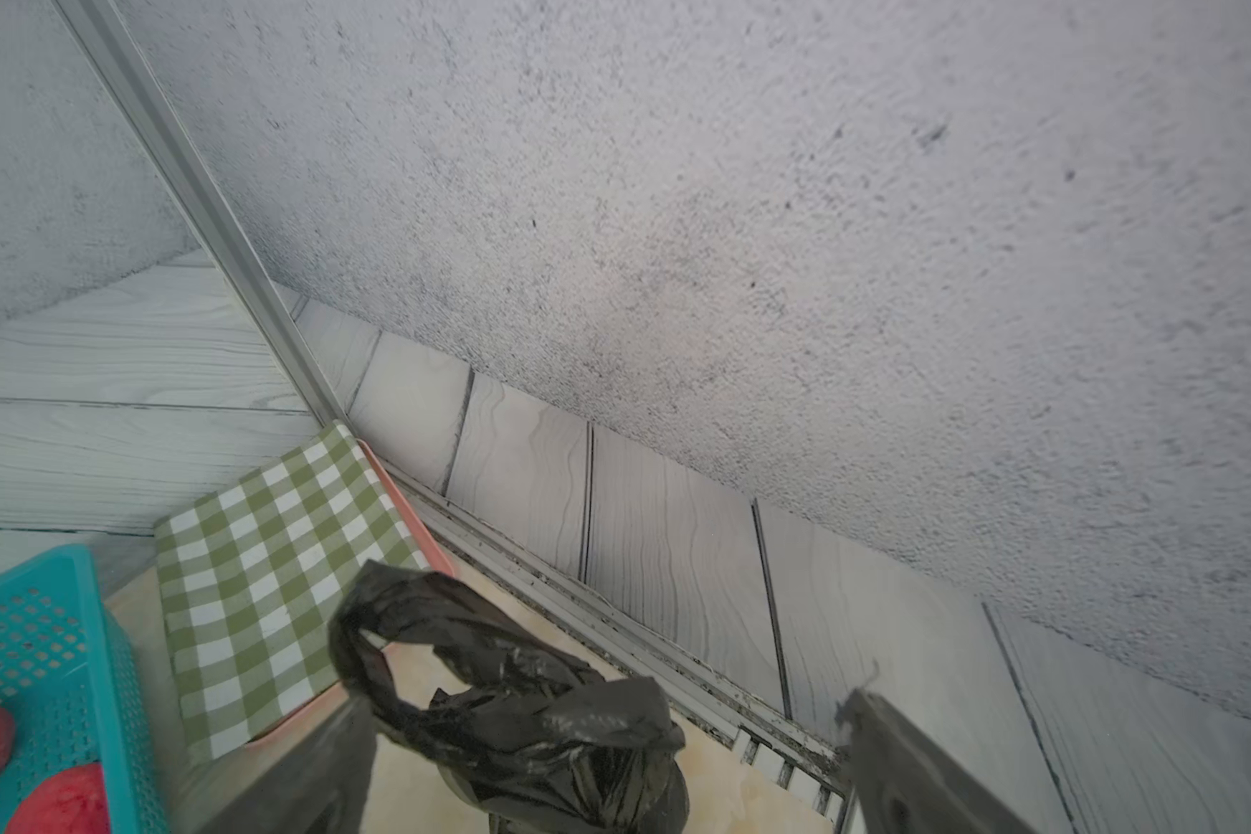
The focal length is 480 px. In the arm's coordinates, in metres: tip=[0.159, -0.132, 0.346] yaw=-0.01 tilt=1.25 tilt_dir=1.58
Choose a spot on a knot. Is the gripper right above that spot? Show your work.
Knot: at (525, 717)
Spot straight below the gripper: (625, 757)
Error right in the picture ≈ -0.025 m
Error up in the picture ≈ 0.007 m
Picture right, in the arm's axes = (cos(yaw), sin(yaw)) = (cos(-0.01), sin(-0.01)) = (1.000, -0.010)
Picture up, in the arm's axes = (-sin(yaw), cos(yaw)) = (0.010, 1.000)
Move = error right × picture right + error up × picture up = -0.025 × (1.000, -0.010) + 0.007 × (0.010, 1.000) = (-0.025, 0.007) m
Goal = tip + move = (0.159, -0.132) + (-0.025, 0.007) = (0.134, -0.125) m
Length of the move = √((-0.025)² + 0.007²) = 0.026 m
Lined up (within 0.02 m)? 0.026 ≥ 0.02, so no
